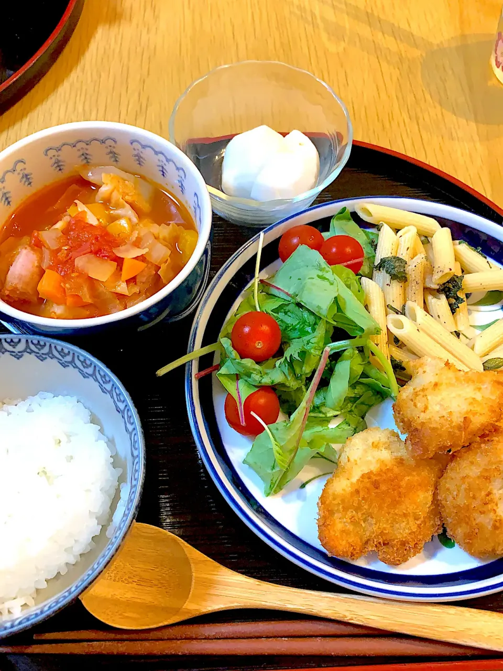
(1) For a two-finger grasp, how wide is the penne pasta at (377, 312)? Use cm.
Solution: 0.9 cm
(2) What's the depth to the wooden chopstick at (226, 630)?
[1] 132.5 cm
[2] 34.2 cm
[3] 67.3 cm
Solution: [2]
(3) How wide does the hand have to open to take the wooden chopstick at (226, 630)? Use cm.
Solution: 0.6 cm
